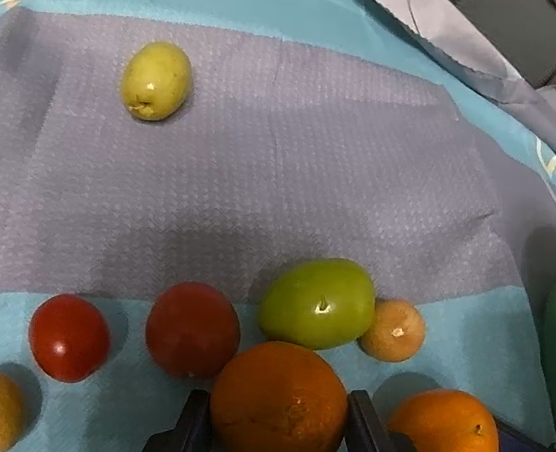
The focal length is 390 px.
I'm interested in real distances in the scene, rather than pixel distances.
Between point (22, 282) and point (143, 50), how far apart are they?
0.399 feet

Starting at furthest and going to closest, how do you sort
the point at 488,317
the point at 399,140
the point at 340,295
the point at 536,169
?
the point at 536,169 → the point at 399,140 → the point at 488,317 → the point at 340,295

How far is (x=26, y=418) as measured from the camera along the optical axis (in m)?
0.091

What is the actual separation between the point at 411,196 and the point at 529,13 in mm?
489

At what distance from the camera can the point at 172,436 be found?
0.086 metres

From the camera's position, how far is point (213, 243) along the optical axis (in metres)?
0.160

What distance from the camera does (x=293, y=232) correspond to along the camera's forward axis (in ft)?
0.582

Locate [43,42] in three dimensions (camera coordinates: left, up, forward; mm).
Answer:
(126, 108, 171)

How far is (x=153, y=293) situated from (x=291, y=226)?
0.070 m

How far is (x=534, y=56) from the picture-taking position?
45.6cm

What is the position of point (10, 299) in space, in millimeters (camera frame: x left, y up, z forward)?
(98, -22, 116)

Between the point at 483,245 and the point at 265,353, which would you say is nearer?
the point at 265,353

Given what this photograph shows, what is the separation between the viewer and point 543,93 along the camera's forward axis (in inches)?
18.03

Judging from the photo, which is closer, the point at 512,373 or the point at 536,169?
the point at 512,373

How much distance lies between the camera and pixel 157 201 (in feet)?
0.530

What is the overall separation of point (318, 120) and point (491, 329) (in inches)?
5.76

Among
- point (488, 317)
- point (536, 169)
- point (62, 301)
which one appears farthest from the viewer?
point (536, 169)

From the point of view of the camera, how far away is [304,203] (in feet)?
0.622

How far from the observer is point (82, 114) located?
0.570 feet

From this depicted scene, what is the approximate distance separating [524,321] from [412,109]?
151 mm

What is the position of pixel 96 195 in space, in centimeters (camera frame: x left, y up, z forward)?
(7.6, 1.5, 15.3)

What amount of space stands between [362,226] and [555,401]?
0.494ft

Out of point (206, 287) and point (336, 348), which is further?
point (336, 348)
